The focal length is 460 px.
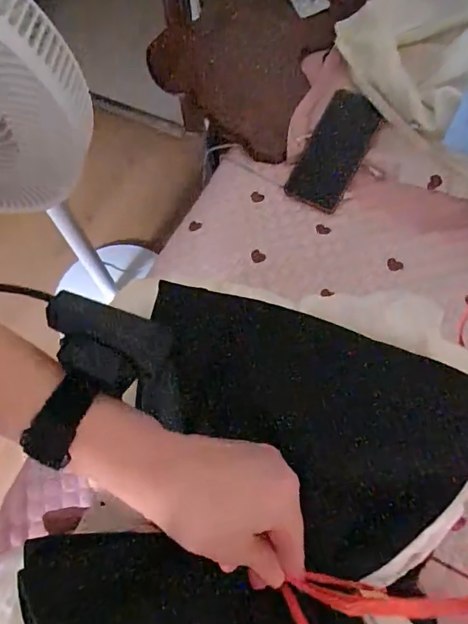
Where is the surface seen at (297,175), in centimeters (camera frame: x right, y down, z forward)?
(8.8, -18.9, 64.0)

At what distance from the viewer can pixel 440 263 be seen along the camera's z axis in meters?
0.599

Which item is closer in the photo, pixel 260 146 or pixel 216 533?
pixel 216 533

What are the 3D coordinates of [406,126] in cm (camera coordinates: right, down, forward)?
(22.6, -24.3, 60.3)

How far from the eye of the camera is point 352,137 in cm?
63.8

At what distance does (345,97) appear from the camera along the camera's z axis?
645 millimetres

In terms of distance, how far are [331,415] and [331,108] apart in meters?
0.486

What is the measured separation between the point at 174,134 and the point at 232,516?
0.741 meters

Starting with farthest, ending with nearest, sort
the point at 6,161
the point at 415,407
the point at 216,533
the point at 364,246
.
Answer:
the point at 364,246
the point at 6,161
the point at 415,407
the point at 216,533

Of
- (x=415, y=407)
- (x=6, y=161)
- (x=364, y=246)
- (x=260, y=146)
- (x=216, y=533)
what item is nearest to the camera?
(x=216, y=533)

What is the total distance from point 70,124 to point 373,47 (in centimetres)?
42.1

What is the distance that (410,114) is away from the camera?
0.600 m

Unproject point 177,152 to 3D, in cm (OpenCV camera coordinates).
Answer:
(-10.4, -29.6, 85.4)

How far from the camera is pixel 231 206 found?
637 mm

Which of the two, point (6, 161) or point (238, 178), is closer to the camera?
point (6, 161)

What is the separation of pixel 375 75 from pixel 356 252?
0.246 metres

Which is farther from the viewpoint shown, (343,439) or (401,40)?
(401,40)

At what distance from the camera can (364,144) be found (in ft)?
2.067

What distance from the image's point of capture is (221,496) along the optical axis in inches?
9.86

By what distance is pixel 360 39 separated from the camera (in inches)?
24.78

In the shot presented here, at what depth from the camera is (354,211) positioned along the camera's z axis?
621 mm

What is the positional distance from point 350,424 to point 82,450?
0.604ft

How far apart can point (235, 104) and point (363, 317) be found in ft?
1.830
